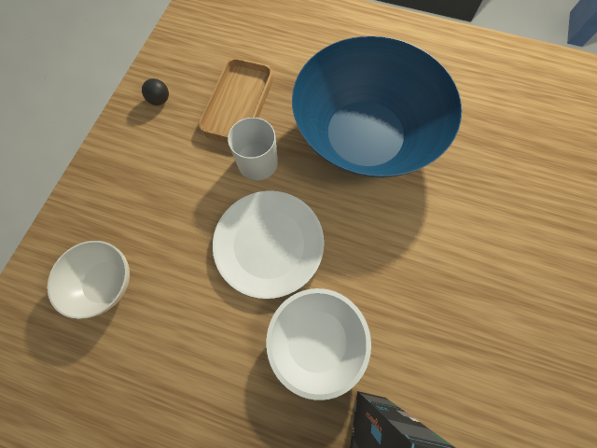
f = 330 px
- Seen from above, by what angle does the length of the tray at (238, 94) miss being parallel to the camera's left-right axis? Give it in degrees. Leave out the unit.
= 74
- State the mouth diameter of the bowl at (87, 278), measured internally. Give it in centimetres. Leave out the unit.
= 8.0
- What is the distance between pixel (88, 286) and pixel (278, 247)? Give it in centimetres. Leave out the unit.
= 22.3
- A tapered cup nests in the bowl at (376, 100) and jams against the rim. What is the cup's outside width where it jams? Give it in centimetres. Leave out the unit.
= 19.3
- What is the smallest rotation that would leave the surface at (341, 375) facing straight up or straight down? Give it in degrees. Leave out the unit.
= 59
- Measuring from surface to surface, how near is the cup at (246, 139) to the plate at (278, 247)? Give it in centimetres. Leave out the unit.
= 2.1
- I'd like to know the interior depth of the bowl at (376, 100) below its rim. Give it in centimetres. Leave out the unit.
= 6.4
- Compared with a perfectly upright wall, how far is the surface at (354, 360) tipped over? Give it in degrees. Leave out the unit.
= 28
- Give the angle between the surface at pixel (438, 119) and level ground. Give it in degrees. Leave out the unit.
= 55
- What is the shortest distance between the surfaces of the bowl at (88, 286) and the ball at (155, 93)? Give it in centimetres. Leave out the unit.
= 19.9
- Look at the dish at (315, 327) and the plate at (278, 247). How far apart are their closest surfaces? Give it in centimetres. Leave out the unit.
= 1.3
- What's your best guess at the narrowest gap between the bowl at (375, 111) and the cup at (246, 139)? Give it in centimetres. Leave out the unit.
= 2.7
